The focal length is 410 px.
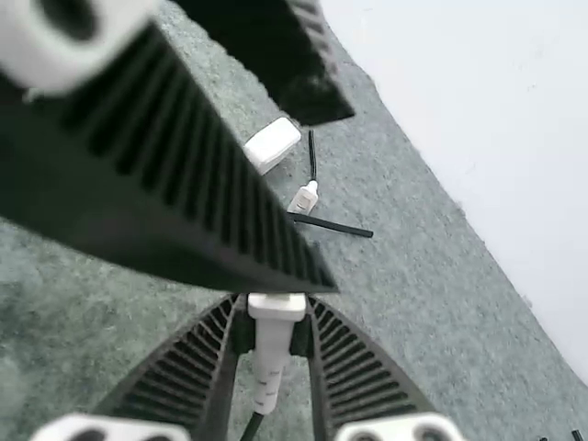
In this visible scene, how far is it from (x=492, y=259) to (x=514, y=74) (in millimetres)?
190

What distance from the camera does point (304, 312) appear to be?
0.353 feet

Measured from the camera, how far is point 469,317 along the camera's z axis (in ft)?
1.181

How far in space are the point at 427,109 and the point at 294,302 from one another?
41.7cm

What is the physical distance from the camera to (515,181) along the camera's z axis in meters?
0.424

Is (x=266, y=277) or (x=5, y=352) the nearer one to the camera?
(x=266, y=277)

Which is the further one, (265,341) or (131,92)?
(265,341)

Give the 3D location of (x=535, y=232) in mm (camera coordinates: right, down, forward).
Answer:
(235, 12, 422)

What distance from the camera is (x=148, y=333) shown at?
0.189m

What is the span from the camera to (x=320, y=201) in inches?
12.59

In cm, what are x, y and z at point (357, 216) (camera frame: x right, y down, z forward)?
(4.5, -0.4, 34.0)

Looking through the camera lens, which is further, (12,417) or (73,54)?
(12,417)

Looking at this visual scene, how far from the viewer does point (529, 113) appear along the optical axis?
40.7 centimetres

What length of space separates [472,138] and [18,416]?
43.9 centimetres

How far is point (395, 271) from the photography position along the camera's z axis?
0.330m

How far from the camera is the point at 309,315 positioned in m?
0.108

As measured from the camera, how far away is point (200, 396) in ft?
0.264

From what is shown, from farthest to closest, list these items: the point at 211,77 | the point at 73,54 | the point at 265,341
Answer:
the point at 211,77
the point at 265,341
the point at 73,54

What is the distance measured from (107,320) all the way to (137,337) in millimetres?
15

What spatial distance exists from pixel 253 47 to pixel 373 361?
0.071m

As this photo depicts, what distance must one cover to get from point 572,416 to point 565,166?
23.1 cm

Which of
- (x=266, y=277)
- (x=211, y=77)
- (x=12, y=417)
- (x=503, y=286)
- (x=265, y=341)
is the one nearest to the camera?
(x=266, y=277)

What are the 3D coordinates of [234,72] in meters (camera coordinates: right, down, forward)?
(-0.056, -0.122, 0.341)
